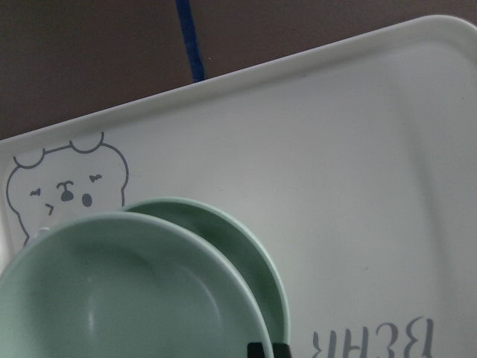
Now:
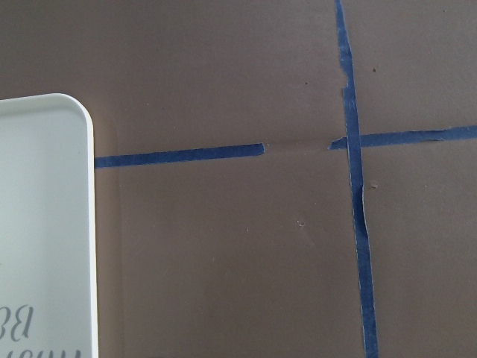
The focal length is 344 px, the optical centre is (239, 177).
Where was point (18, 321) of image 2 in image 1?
[412, 340]
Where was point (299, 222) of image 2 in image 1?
out of view
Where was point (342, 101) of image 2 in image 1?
out of view
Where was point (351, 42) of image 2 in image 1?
out of view
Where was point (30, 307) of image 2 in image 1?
[428, 319]
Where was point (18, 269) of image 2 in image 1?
[396, 271]
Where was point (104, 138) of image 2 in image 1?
out of view
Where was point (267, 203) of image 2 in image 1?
out of view
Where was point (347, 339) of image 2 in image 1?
out of view
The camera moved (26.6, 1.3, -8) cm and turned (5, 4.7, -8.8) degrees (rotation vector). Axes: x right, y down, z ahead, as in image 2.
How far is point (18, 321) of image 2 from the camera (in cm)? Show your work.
Match in image 1: (412, 340)
Lens distortion: small
Corrected for the turn = (412, 340) rotated by (-5, -4.7, 8.8) degrees = (356, 395)
Shift in x = 356 - 18 = 338 px
Pixels from centre = 356 - 239 = 117 px
Depth = (focal length · move right - pixels from centre · move ahead) / shift = (344 · 26.6 - 117 · (-8)) / 338 = (9150.4 - (-936)) / 338 = 10086.4 / 338 = 29.8 cm
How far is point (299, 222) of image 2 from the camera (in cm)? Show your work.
Match in image 1: out of view, so can't triangulate
Depth ≈ 27.8 cm
